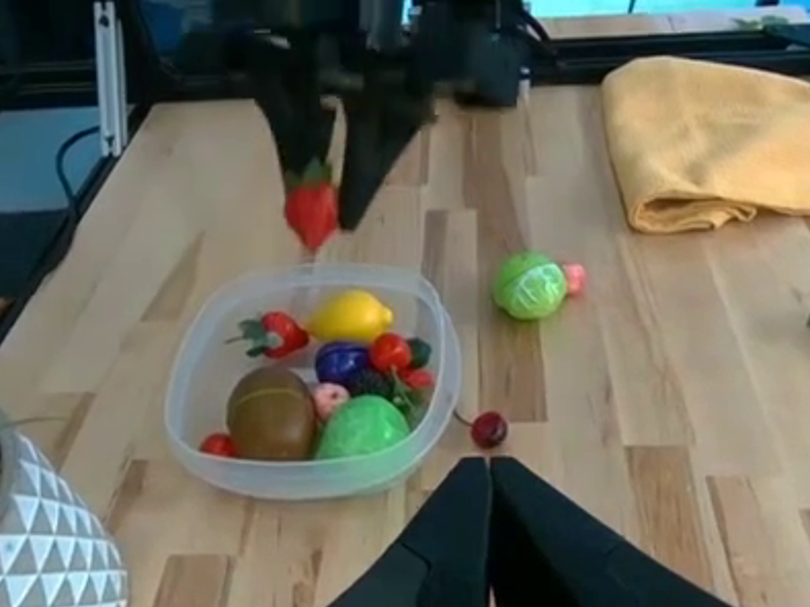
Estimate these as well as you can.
Q: Camera-to-green ball range? Roughly is fine.
A: 450 mm
Q: Looking at this photo, what's the depth of the folded yellow cloth? Roughly is fine.
A: 549 mm
Q: teleop here, will the green ball fit between the pads at 30 mm open? Write 1 for yes and 0 for no.
A: 0
